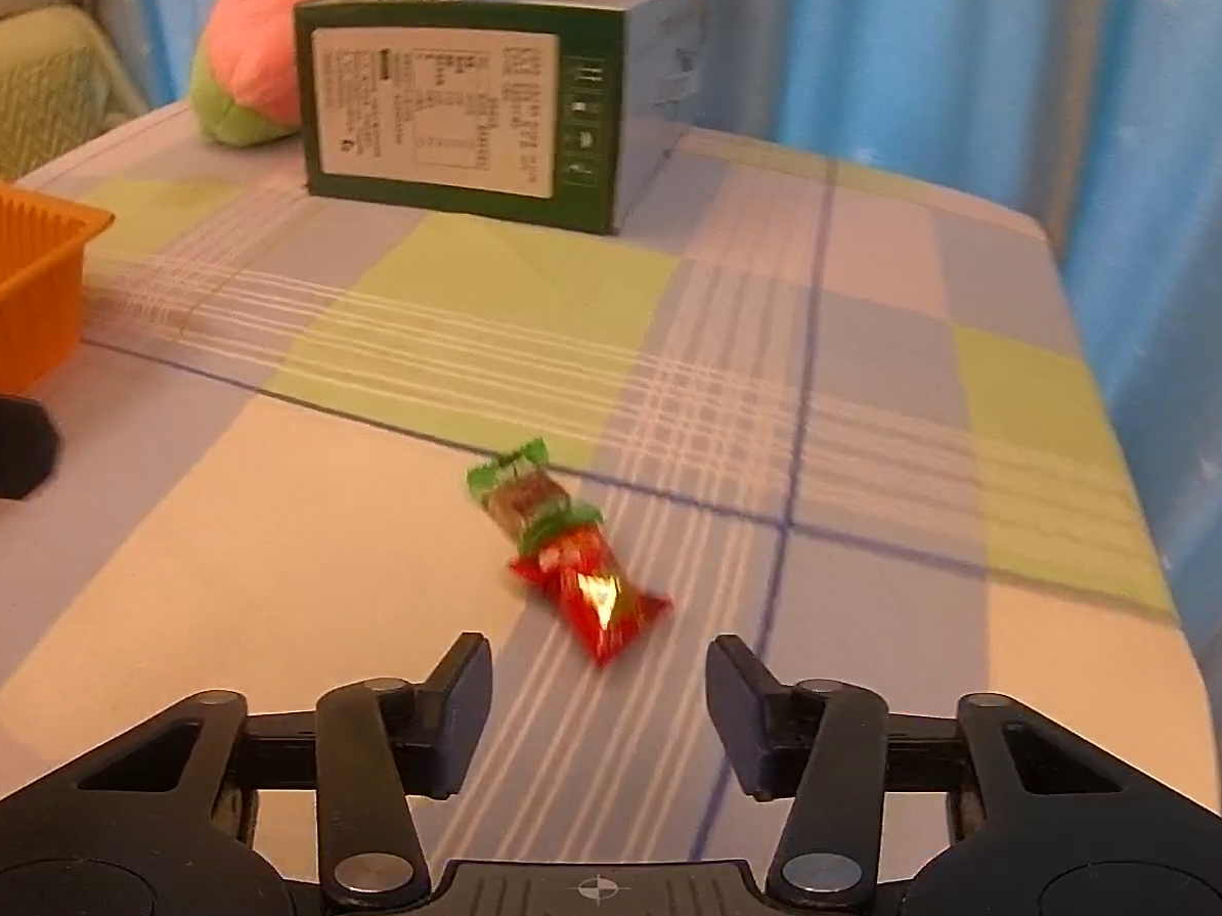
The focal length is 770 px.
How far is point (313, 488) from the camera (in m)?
0.27
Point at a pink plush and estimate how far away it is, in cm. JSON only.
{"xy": [246, 56], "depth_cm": 43.6}
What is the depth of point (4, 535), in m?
0.24
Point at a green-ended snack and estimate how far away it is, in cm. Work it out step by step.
Location: (526, 494)
Opposite edges: (498, 525), (555, 480)
Size in the image = √((555 − 498)² + (525 − 480)²) = 73 px
True size ≈ 2.4 cm
Depth = focal length × true size / size in the image = 770 × 2.4 / 73 = 25.3 cm
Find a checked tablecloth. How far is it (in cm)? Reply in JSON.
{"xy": [906, 396], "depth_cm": 32.2}
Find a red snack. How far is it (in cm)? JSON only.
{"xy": [595, 585], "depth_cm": 22.4}
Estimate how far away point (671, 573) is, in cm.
24.6
